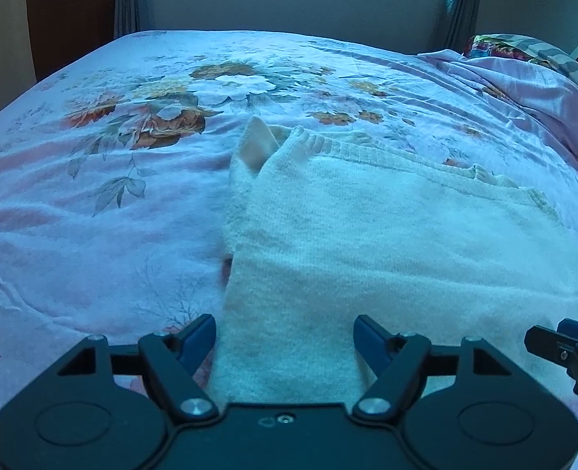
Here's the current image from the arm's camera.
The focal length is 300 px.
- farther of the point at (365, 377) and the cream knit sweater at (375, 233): The cream knit sweater at (375, 233).
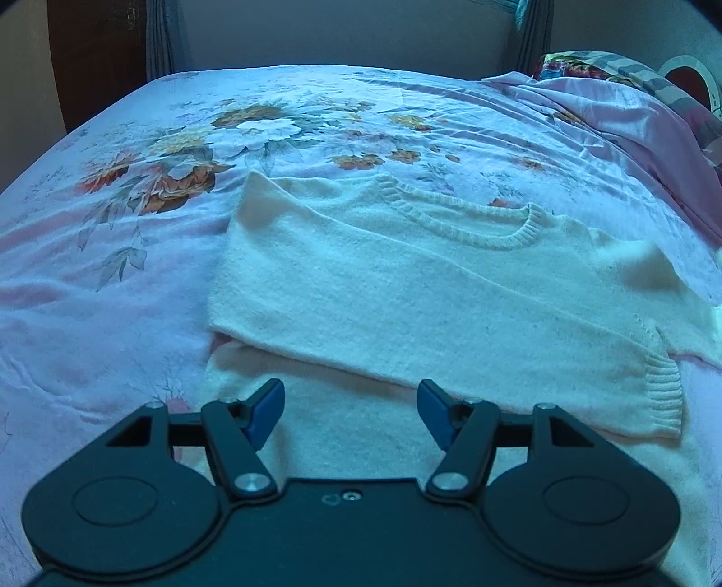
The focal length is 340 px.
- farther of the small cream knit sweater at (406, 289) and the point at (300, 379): The small cream knit sweater at (406, 289).
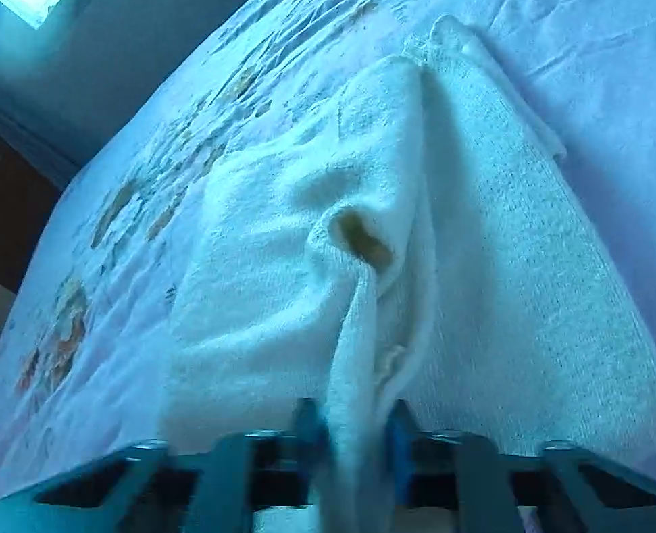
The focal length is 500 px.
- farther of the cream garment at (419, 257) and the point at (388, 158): The point at (388, 158).
